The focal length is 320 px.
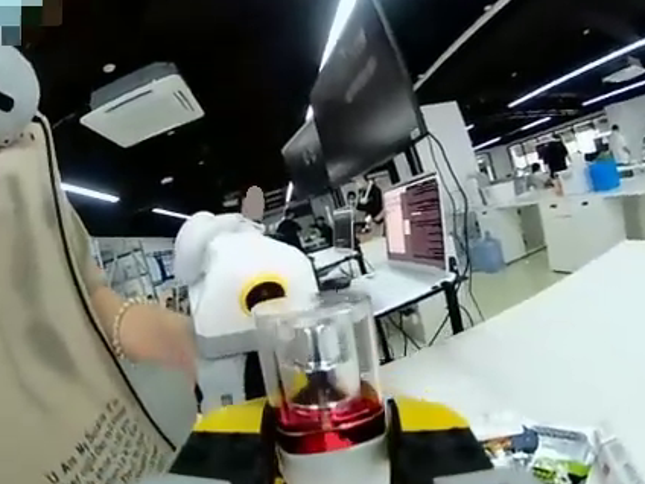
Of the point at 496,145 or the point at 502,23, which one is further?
the point at 496,145

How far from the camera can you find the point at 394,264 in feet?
3.116

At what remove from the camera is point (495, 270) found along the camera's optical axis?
3234 millimetres

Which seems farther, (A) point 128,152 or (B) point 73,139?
(A) point 128,152

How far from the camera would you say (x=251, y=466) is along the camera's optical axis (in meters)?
0.064

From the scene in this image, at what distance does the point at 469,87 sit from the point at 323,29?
3.009m

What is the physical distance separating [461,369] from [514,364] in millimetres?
103

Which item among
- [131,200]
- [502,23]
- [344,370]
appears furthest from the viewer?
[131,200]

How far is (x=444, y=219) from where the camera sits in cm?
66.7

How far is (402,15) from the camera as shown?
2.395m

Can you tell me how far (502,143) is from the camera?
4936 mm

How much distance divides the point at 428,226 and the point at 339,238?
1.079 meters

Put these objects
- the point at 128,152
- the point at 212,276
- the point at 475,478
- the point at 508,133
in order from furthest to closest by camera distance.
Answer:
the point at 508,133 → the point at 128,152 → the point at 212,276 → the point at 475,478

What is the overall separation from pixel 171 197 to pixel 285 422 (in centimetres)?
541.9

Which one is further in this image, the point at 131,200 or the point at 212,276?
the point at 131,200

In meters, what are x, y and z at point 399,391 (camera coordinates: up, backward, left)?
(-0.269, -0.519, -0.137)

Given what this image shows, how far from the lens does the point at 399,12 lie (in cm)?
234.2

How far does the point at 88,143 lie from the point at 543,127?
6.939 m

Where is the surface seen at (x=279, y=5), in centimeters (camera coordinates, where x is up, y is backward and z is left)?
(175.9, -188.2, 33.5)

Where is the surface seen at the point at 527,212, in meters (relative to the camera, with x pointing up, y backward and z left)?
(0.395, -3.346, -2.504)

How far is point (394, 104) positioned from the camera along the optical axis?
560 millimetres

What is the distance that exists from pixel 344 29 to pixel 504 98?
5219 millimetres

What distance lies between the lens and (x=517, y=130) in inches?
187.09
